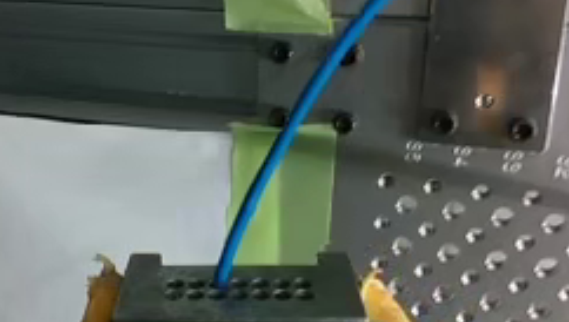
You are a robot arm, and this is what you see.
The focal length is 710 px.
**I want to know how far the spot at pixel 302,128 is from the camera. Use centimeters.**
32.4

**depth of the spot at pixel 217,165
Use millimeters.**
344

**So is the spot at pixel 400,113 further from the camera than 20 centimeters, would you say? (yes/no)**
yes

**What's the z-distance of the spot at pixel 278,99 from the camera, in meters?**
0.326

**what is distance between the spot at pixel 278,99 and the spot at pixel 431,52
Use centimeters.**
7.0

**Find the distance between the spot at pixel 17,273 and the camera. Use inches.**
15.7

